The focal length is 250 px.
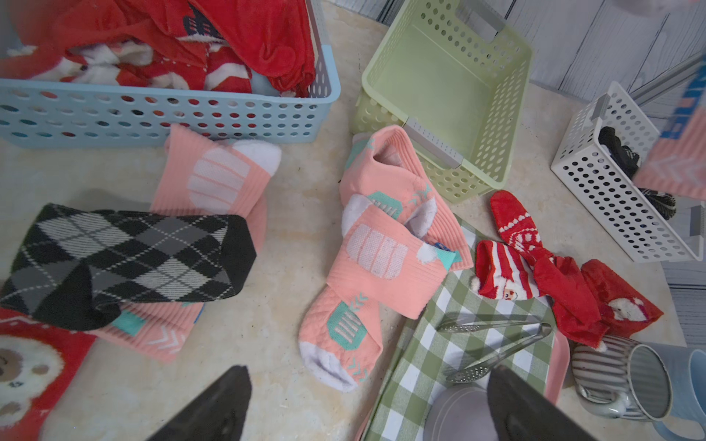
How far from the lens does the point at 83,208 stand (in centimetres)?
22.3

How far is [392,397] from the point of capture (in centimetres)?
26.1

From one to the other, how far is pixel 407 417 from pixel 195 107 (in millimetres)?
356

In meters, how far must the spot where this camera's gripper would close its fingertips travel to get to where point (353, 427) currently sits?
0.21

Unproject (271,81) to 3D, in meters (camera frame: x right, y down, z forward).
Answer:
(-0.107, -0.169, 0.294)

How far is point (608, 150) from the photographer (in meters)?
0.43

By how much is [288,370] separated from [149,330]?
0.406 feet

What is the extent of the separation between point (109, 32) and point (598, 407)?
0.63 metres

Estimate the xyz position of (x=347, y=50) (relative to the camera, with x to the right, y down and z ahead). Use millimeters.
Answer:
(-21, -264, 379)

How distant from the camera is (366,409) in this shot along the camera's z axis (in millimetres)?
265

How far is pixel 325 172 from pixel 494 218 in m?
0.27

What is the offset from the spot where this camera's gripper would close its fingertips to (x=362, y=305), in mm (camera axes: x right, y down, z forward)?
(1, 24, 178)

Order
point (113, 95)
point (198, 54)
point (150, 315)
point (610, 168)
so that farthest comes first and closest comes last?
point (610, 168), point (198, 54), point (150, 315), point (113, 95)

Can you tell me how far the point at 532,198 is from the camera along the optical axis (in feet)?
1.44

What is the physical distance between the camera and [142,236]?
206mm

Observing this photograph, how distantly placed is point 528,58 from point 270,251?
1.589 feet

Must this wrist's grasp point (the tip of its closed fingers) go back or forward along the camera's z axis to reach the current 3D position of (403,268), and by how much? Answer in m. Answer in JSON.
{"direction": "forward", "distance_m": 0.160}

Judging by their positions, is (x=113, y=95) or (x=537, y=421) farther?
(x=113, y=95)

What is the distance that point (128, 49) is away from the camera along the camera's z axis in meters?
0.22

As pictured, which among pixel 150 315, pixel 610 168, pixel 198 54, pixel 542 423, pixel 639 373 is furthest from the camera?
pixel 610 168

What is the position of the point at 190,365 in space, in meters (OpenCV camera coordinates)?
(-0.155, 0.111, 0.222)

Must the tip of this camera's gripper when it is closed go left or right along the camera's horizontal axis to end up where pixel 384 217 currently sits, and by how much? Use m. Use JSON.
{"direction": "right", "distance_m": 0.024}

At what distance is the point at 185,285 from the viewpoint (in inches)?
8.27

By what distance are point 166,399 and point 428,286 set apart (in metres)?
0.26

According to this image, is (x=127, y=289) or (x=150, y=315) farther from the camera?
(x=150, y=315)

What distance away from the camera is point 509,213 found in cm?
37.8

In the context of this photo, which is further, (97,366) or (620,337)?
(620,337)
